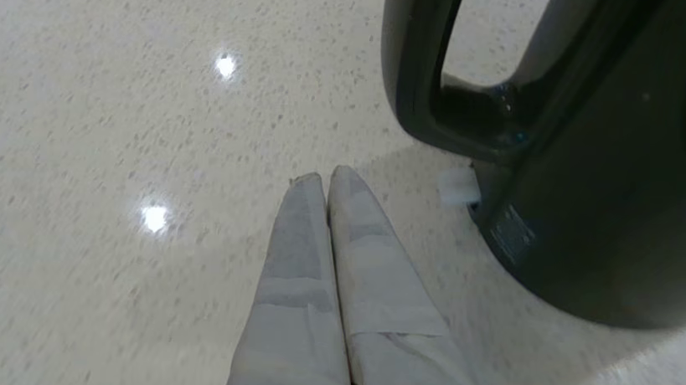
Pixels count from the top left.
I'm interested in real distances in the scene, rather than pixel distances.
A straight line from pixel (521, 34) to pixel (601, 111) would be 18.4 cm long.
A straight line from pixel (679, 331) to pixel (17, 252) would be 33.5 cm long.
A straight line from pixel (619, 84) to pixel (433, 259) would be 12.8 cm long.
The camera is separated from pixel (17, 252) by 27.7 cm.
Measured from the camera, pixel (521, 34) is 36.0 cm away.
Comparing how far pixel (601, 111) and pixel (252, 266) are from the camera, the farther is pixel (252, 266).
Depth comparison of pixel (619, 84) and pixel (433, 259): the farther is pixel (433, 259).
